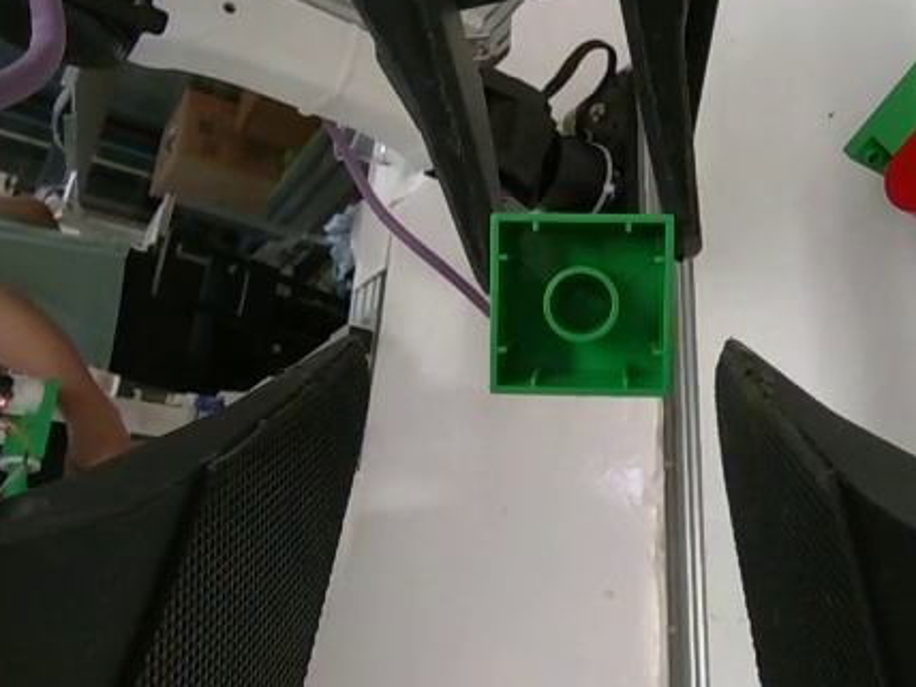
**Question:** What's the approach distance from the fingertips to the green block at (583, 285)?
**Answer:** 1.0 cm

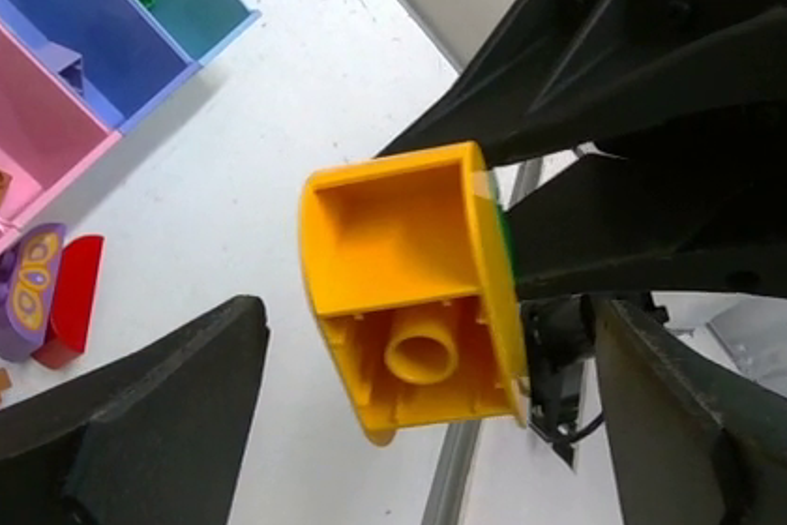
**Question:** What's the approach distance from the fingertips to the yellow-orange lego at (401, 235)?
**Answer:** 0.5 cm

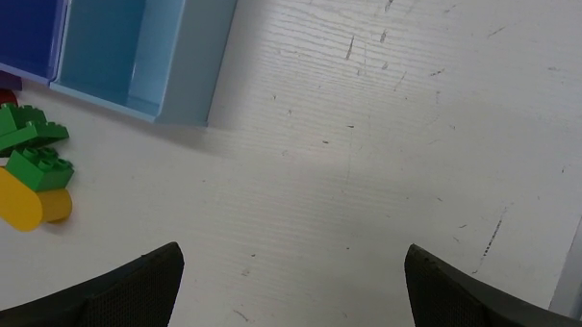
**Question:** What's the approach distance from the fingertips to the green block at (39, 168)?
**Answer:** 13.0 cm

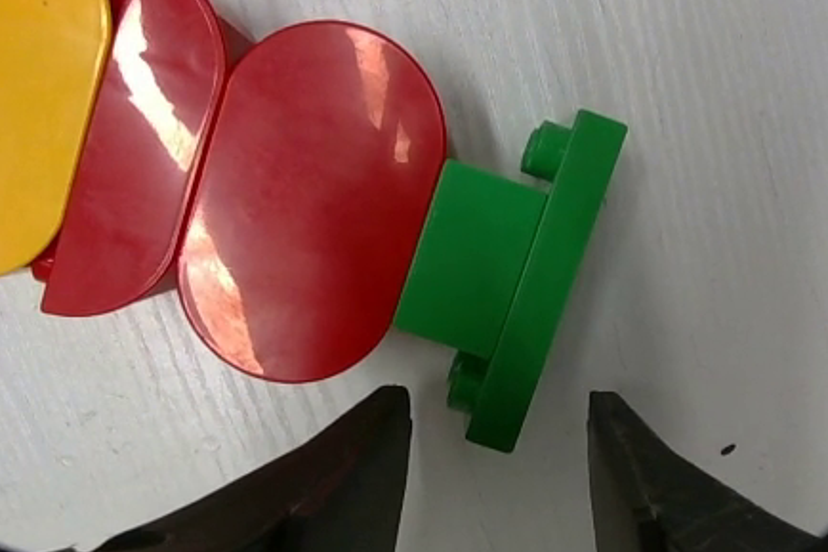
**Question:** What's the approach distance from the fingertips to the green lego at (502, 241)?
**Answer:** 1.5 cm

